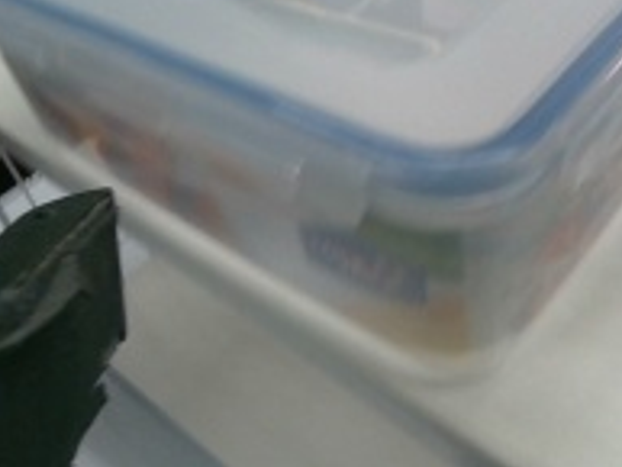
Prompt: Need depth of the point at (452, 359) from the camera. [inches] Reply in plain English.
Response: From the lens, the point at (452, 359) is about 6.0 inches away.

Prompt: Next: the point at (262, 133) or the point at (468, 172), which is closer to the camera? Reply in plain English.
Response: Comparing the point at (262, 133) with the point at (468, 172), the nearer to the camera is the point at (468, 172).

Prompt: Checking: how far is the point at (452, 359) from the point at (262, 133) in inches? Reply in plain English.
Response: Measured in 3D, the distance from the point at (452, 359) to the point at (262, 133) is 2.5 inches.

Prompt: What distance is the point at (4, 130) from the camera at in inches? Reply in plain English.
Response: The range from the camera to the point at (4, 130) is 10.4 inches.

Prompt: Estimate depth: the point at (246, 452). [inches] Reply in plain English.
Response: From where the picture was taken, the point at (246, 452) is about 14.4 inches away.

